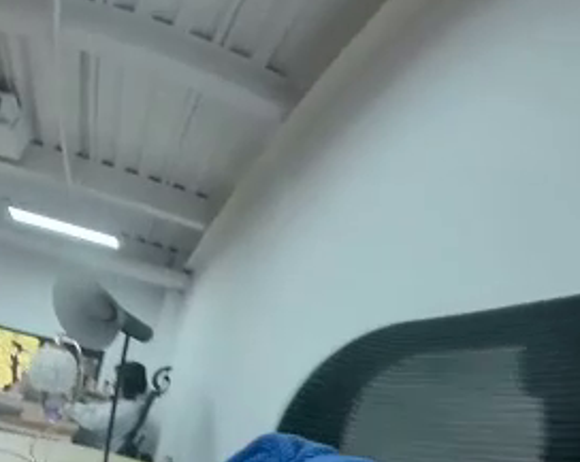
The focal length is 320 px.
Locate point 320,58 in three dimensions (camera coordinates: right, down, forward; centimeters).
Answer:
(17.6, -102.2, 186.6)

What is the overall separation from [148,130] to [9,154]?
4.493 ft

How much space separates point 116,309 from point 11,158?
10.059 feet

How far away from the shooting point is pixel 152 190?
311.4cm

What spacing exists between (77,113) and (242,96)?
59.54 inches

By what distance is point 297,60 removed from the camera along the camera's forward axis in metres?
1.917

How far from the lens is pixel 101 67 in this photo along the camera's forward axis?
1.984 meters

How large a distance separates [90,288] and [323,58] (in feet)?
5.983

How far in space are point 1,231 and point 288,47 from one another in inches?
152.70

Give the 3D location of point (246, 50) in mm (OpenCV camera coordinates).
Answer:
(-257, -1103, 1902)

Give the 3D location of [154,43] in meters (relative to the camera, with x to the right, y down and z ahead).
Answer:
(-0.734, -1.074, 1.683)

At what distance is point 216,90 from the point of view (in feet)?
6.134

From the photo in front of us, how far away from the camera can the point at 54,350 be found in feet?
2.214

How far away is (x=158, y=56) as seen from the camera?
168.4 cm

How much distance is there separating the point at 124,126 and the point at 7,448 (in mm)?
2414

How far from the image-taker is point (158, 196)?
3130 mm

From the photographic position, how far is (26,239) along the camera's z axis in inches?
133.53

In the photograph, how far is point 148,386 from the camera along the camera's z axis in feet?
5.999
